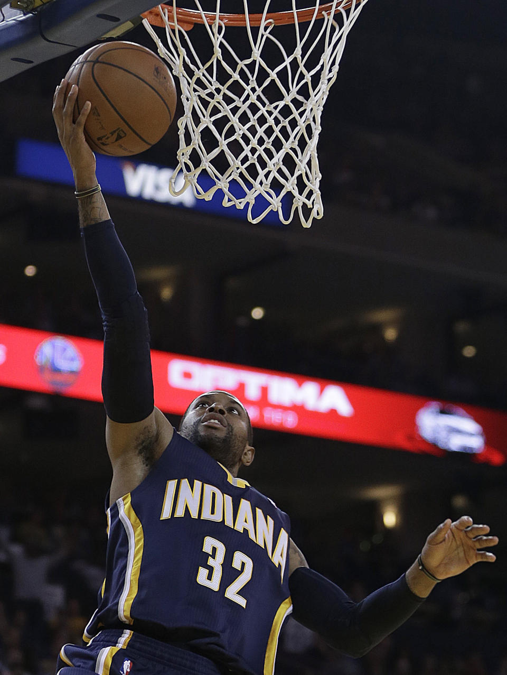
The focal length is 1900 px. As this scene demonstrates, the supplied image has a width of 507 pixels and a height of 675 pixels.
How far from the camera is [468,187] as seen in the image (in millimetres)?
30819

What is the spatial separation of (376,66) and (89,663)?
1026 inches

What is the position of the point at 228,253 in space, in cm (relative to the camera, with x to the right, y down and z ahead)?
(-38, -126, 2876)

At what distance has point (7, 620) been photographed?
16008 mm

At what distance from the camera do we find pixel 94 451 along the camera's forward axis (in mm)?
28353

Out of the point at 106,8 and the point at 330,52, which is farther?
the point at 330,52

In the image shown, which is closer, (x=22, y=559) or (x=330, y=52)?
(x=330, y=52)

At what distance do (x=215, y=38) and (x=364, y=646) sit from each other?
6.65 ft

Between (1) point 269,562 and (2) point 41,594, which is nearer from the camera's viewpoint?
(1) point 269,562

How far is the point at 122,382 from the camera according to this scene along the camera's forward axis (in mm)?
4994

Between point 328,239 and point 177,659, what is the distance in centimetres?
2239

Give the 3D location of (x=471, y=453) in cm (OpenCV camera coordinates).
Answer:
(309, 164, 2686)

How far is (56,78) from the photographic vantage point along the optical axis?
1023 inches

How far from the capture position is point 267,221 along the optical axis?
1000 inches

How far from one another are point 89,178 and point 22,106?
19864 mm

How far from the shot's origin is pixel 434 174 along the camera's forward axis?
30644 millimetres

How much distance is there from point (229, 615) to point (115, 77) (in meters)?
1.49

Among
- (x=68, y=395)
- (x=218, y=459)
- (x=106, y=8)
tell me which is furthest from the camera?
(x=68, y=395)

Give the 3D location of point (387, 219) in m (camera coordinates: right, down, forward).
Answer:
(1.96, -1.73, 27.83)

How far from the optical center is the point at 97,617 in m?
4.97

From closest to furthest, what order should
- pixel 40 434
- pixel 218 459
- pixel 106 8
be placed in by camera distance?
1. pixel 106 8
2. pixel 218 459
3. pixel 40 434

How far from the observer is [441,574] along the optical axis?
5.61m

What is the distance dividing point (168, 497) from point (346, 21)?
2.29 m
